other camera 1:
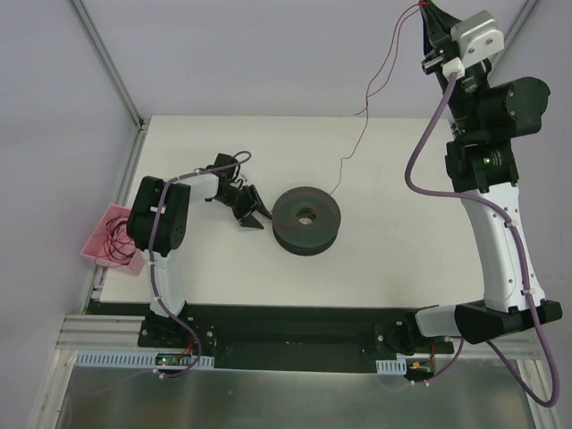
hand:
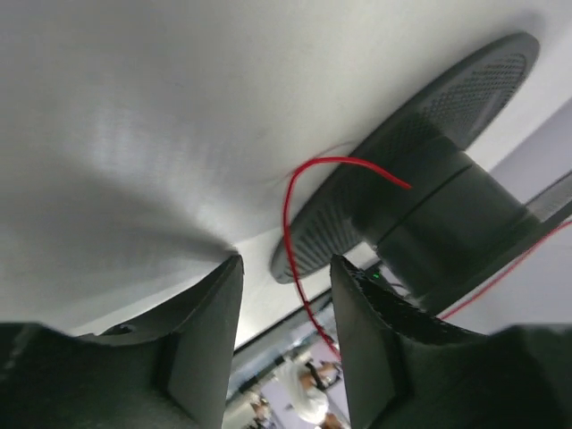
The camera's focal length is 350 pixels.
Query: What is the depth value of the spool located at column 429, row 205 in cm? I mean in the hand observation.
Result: It's roughly 17.8 cm from the lens.
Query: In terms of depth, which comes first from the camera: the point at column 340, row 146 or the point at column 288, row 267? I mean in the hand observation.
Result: The point at column 340, row 146 is closest.
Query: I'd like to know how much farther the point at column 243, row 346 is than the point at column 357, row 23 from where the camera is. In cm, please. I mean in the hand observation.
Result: Something like 32.4 cm.
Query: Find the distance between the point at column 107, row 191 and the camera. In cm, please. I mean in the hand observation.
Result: Looks like 6.9 cm.
